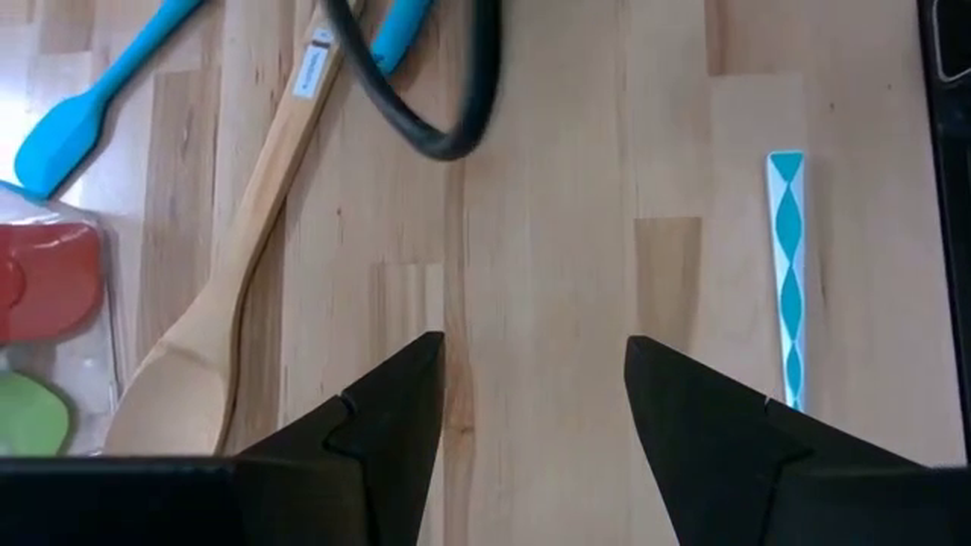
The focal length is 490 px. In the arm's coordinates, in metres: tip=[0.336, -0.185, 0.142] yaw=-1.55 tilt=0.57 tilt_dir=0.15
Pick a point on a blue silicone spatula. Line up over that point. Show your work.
Blue silicone spatula: at (62, 138)
Going straight down, the gripper lands at: (535, 375)
Offset right in the picture ≈ -0.271 m
Offset up in the picture ≈ 0.138 m
Picture right, in the arm's axes = (cos(yaw), sin(yaw)) = (cos(-1.55), sin(-1.55)) = (0.021, -1.000)
Picture up, in the arm's axes = (-sin(yaw), cos(yaw)) = (1.000, 0.021)
Move = offset right × picture right + offset up × picture up = -0.271 × (0.021, -1.000) + 0.138 × (1.000, 0.021) = (0.132, 0.274) m
Goal = tip + move = (0.336, -0.185) + (0.132, 0.274) = (0.468, 0.089) m
Distance to move = √(0.132² + 0.274²) = 0.304 m
Lined up already (within 0.02 m)? 0.304 ≥ 0.02, so no
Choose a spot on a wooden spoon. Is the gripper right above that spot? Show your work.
Wooden spoon: at (170, 422)
Going straight down, the gripper lands at: (535, 375)
Offset right in the picture ≈ -0.191 m
Offset up in the picture ≈ -0.023 m
Picture right, in the arm's axes = (cos(yaw), sin(yaw)) = (cos(-1.55), sin(-1.55)) = (0.021, -1.000)
Picture up, in the arm's axes = (-sin(yaw), cos(yaw)) = (1.000, 0.021)
Move = offset right × picture right + offset up × picture up = -0.191 × (0.021, -1.000) + (-0.023) × (1.000, 0.021) = (-0.027, 0.191) m
Goal = tip + move = (0.336, -0.185) + (-0.027, 0.191) = (0.309, 0.006) m
Distance to move = √((-0.027)² + 0.191²) = 0.193 m
Lined up (within 0.02 m)? 0.193 ≥ 0.02, so no
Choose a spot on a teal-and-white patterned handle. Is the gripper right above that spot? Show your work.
Teal-and-white patterned handle: at (786, 161)
Going straight down, the gripper lands at: (535, 375)
Offset right in the picture ≈ 0.116 m
Offset up in the picture ≈ 0.093 m
Picture right, in the arm's axes = (cos(yaw), sin(yaw)) = (cos(-1.55), sin(-1.55)) = (0.021, -1.000)
Picture up, in the arm's axes = (-sin(yaw), cos(yaw)) = (1.000, 0.021)
Move = offset right × picture right + offset up × picture up = 0.116 × (0.021, -1.000) + 0.093 × (1.000, 0.021) = (0.095, -0.114) m
Goal = tip + move = (0.336, -0.185) + (0.095, -0.114) = (0.431, -0.299) m
Distance to move = √(0.095² + (-0.114)²) = 0.148 m
Lined up (within 0.02 m)? 0.148 ≥ 0.02, so no
